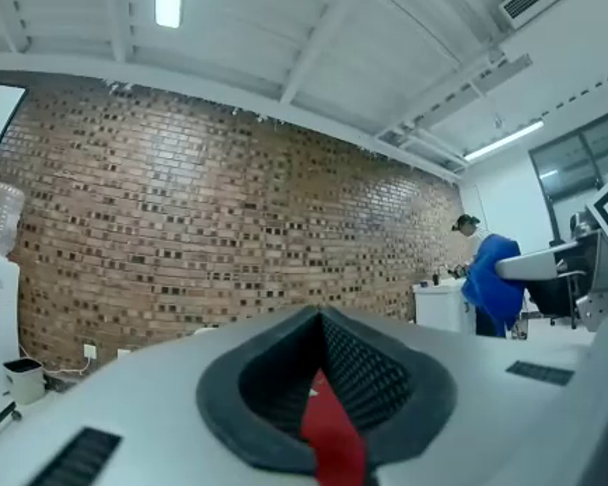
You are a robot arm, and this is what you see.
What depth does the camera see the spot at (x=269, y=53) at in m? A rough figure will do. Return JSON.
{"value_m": 1.7}
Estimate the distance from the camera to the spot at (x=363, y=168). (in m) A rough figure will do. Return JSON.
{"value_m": 2.5}
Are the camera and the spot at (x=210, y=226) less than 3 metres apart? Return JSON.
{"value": true}
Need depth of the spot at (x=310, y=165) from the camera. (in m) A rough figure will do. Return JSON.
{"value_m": 2.2}
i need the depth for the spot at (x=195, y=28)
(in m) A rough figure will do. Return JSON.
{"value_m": 1.3}
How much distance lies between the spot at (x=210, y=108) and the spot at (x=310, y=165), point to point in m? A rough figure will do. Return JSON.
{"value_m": 1.2}
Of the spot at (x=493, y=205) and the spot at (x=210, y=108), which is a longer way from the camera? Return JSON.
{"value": "spot at (x=493, y=205)"}
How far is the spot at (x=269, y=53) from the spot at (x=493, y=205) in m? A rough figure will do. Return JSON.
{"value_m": 4.4}
